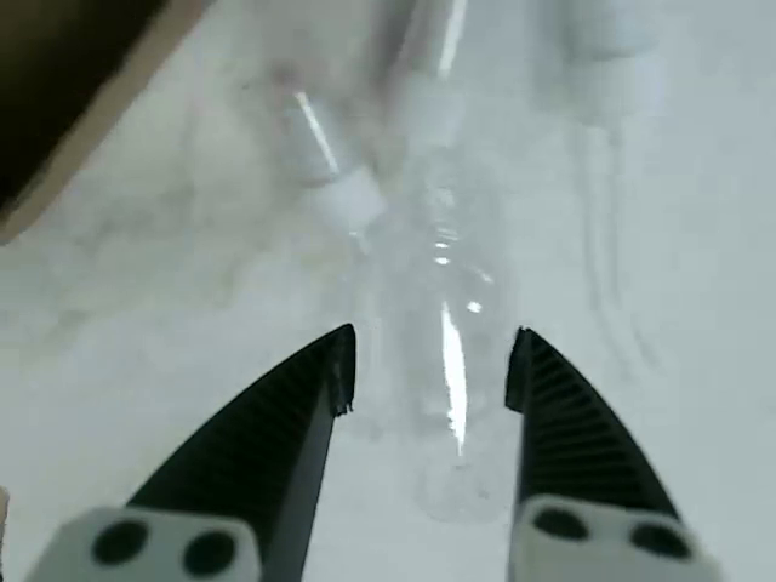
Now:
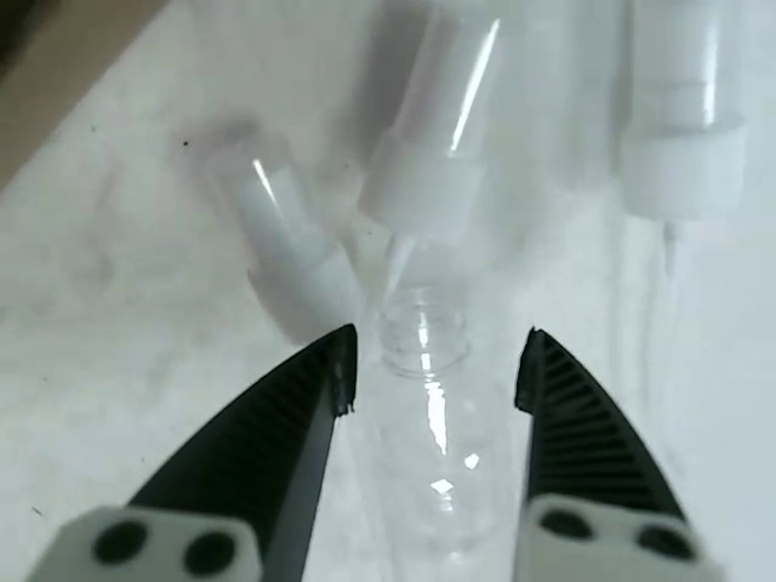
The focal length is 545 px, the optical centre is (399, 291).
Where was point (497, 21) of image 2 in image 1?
out of view
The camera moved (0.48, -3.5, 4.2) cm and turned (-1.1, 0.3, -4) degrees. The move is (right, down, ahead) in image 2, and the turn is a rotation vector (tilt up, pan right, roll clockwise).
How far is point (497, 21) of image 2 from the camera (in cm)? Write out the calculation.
In image 1: out of view, so can't triangulate
Estimated depth ≈ 11.4 cm
